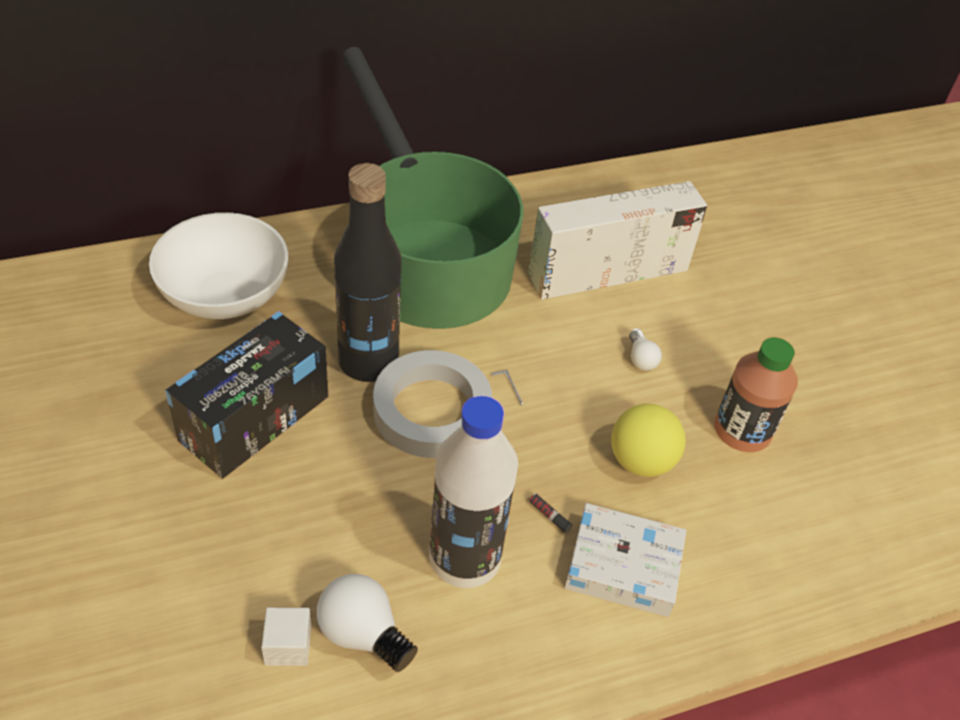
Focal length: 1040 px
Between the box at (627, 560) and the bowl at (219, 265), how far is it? 52.8 cm
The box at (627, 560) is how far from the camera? 87.2 cm
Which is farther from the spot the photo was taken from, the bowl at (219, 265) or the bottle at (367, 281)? The bowl
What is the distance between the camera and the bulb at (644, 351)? 102.8 cm
